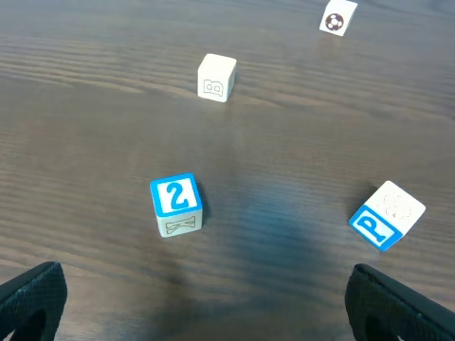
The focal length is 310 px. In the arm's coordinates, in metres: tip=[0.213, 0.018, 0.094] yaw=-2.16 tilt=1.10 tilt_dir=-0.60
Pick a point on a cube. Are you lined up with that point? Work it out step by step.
Cube: at (389, 213)
Going straight down, the gripper lands at: (195, 338)
Error right in the image: about 0.125 m
Error up in the image: about 0.069 m
Image right, in the arm's axes = (cos(yaw), sin(yaw)) = (cos(-2.16), sin(-2.16)) = (-0.556, -0.831)
Image up, in the arm's axes = (-sin(yaw), cos(yaw)) = (0.831, -0.556)
Move = error right * image right + error up * image up = 0.125 * (-0.556, -0.831) + 0.069 * (0.831, -0.556) = (-0.012, -0.142) m
Goal = tip + move = (0.213, 0.018) + (-0.012, -0.142) = (0.201, -0.124) m
Distance to move = sqrt((-0.012)^2 + (-0.142)^2) = 0.143 m
Lined up (within 0.02 m)? 0.143 >= 0.02, so no
